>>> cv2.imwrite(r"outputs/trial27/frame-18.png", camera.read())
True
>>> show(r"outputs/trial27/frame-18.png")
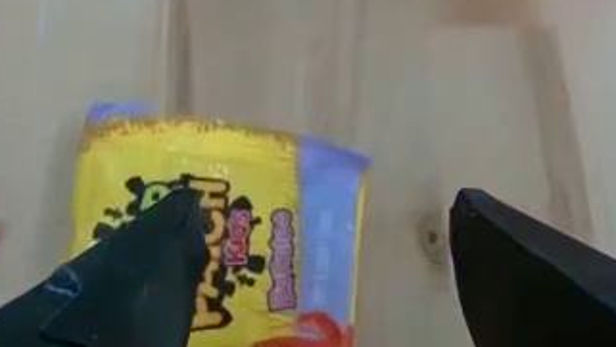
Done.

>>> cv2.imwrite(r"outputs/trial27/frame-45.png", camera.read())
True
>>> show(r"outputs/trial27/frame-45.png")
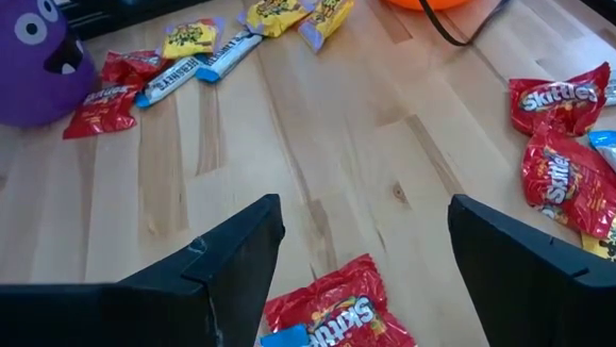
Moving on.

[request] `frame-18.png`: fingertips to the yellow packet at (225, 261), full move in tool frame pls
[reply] Move the gripper 0.024 m to the left, 0.033 m down and 0.037 m forward.
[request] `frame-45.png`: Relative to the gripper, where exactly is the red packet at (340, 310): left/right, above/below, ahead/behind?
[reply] 0.009 m to the left, 0.117 m down and 0.076 m forward.
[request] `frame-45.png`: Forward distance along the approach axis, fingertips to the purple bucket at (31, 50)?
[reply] About 0.232 m.
